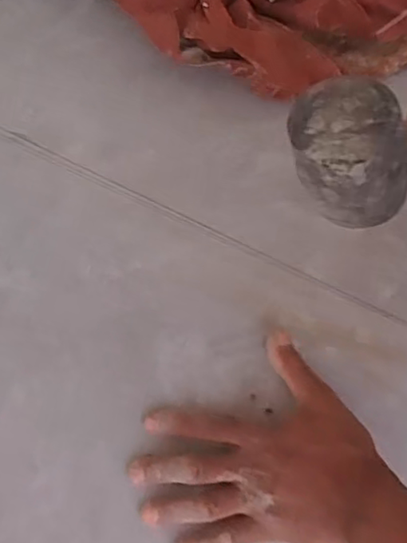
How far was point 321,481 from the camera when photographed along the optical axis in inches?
18.06

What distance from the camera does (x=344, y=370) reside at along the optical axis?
50.7 cm

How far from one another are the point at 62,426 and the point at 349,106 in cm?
32.3

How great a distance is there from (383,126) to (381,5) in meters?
0.254

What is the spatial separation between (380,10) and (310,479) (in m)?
0.395

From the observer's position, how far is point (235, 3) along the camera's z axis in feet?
1.634

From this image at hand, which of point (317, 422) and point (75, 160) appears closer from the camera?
point (317, 422)

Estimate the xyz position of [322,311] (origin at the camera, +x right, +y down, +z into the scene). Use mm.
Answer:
(95, 27, 517)

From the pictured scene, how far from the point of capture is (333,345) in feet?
1.675

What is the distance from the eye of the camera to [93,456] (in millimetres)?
481

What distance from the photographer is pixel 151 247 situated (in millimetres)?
511

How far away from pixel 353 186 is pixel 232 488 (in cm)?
23.8

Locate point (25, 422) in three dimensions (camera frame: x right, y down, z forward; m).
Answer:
(-0.142, 0.116, 0.481)

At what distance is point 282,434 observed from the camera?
469 millimetres

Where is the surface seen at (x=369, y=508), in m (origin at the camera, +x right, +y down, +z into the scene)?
(0.104, 0.147, 0.439)

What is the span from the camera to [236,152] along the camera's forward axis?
1.751 ft

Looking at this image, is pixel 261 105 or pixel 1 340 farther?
pixel 261 105

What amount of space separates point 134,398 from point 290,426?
4.67 inches

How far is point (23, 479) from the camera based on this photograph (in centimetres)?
47.4

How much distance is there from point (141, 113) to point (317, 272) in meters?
0.210
